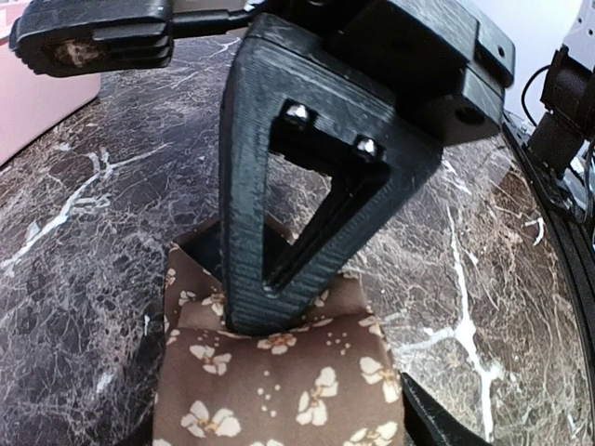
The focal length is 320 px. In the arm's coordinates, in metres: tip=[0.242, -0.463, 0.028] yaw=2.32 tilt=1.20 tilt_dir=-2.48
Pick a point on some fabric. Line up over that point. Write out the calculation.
Fabric: at (319, 383)
Spot straight below the gripper: (297, 393)
Offset right in the image: about -0.003 m
Offset up in the image: about -0.006 m (measured parallel to the ground, though from here the point appears above the landing spot)
Image right, in the arm's axes = (cos(yaw), sin(yaw)) = (cos(2.32), sin(2.32)) = (-0.681, 0.732)
Image up, in the arm's axes = (-sin(yaw), cos(yaw)) = (-0.732, -0.681)
Move = offset right * image right + offset up * image up = -0.003 * (-0.681, 0.732) + (-0.006) * (-0.732, -0.681) = (0.006, 0.002) m
Target = tip + move = (0.242, -0.463) + (0.006, 0.002) = (0.248, -0.461) m
Distance to move = sqrt(0.006^2 + 0.002^2) = 0.006 m
Lined up before moving (within 0.02 m)? 0.006 < 0.02, so yes
